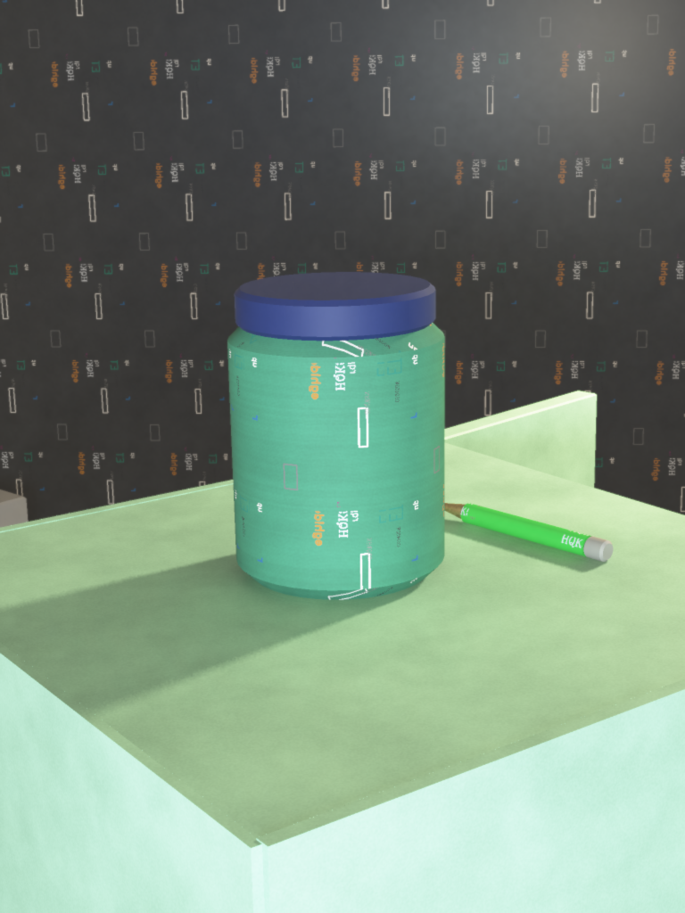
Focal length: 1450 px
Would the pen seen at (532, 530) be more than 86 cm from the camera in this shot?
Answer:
No
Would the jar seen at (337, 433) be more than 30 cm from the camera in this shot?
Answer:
Yes
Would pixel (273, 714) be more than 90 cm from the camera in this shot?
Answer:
No
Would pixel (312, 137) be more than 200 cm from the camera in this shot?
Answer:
Yes
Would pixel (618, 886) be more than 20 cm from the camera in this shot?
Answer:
Yes
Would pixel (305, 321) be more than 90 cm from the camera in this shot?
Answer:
No
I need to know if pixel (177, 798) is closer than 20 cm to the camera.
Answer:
No
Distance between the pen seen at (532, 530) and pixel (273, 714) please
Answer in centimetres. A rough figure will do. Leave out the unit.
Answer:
19
